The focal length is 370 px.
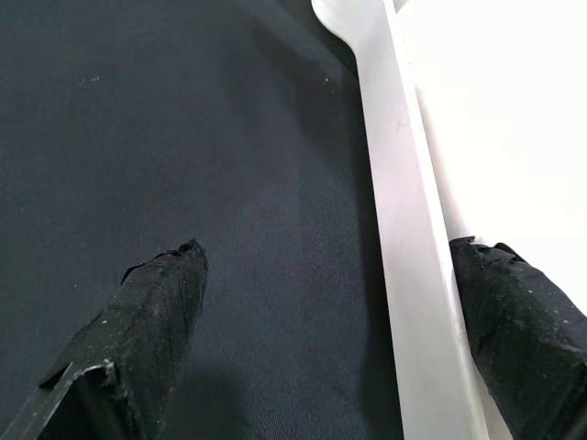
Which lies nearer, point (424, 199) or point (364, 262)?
point (424, 199)

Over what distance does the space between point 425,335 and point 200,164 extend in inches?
4.54

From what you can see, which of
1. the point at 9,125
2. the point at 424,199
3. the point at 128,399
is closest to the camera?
the point at 128,399

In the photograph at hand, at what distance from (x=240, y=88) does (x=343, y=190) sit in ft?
0.230

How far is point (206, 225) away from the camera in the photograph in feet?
0.508

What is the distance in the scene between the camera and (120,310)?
6.9 centimetres

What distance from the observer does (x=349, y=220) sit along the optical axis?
165 mm

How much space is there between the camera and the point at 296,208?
0.538 feet

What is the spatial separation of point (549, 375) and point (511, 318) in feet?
0.039

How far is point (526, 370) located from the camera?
6.9 cm

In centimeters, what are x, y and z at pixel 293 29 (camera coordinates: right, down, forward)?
(-0.1, -10.1, 19.8)

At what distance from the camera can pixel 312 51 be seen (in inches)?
7.72

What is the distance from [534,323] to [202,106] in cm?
15.3

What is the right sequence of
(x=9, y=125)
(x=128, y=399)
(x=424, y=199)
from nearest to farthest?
(x=128, y=399), (x=424, y=199), (x=9, y=125)

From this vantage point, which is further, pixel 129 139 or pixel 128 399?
pixel 129 139

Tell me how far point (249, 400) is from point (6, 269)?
3.85 inches

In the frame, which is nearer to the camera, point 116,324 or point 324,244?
point 116,324

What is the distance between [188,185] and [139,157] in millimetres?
24

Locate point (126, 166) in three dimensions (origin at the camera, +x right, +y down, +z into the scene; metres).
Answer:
(-0.072, -0.022, 0.157)

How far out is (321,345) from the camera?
0.143m

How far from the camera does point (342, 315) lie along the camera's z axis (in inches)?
5.84

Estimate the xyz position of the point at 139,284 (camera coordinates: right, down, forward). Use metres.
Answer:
(-0.032, 0.014, 0.076)

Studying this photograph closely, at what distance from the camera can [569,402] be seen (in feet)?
0.200
